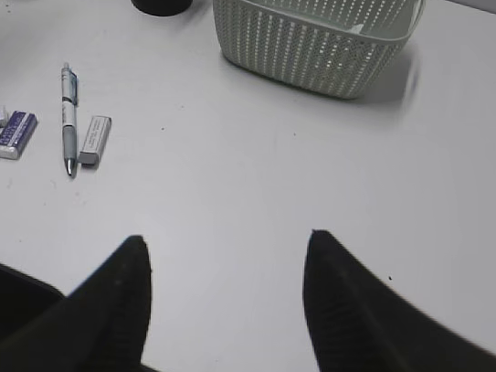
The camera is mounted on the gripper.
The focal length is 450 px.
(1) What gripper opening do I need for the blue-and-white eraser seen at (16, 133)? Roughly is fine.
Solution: 1 in
